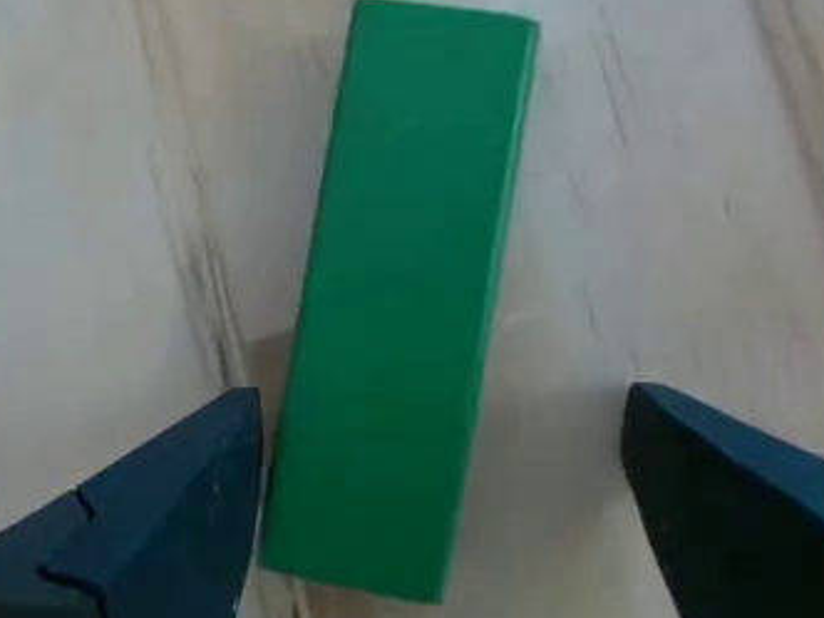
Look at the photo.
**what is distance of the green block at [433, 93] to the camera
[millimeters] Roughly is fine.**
101

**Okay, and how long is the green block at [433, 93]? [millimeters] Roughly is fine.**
72

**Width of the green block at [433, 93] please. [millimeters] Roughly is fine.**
23

